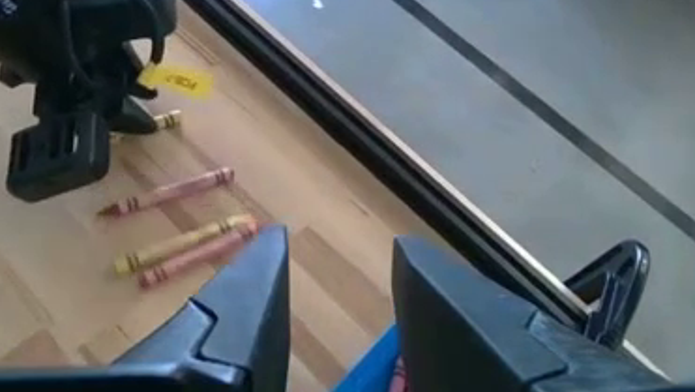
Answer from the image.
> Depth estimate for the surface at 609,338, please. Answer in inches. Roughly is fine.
16 in
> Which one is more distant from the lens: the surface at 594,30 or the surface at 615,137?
the surface at 594,30
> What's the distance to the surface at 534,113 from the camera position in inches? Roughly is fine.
75 in
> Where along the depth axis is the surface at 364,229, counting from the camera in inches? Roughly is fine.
17 in
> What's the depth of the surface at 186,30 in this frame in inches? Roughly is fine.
19 in
